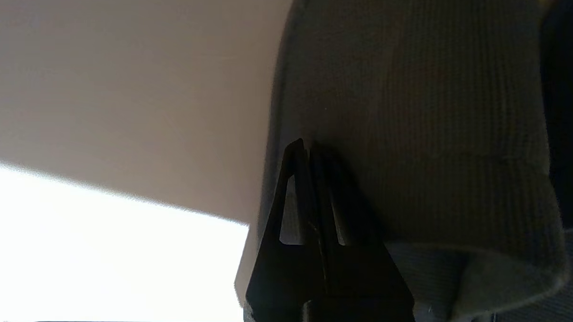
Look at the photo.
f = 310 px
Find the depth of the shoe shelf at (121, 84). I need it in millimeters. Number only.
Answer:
153
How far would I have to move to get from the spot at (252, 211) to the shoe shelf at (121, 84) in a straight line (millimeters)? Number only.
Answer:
92
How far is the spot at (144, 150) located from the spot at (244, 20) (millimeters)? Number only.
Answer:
82
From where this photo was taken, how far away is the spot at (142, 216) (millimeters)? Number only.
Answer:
149
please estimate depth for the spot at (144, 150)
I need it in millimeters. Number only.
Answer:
151
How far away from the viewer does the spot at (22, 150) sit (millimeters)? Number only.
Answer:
153
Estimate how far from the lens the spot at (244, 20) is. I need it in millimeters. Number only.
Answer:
152
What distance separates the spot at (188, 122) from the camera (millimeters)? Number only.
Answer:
151
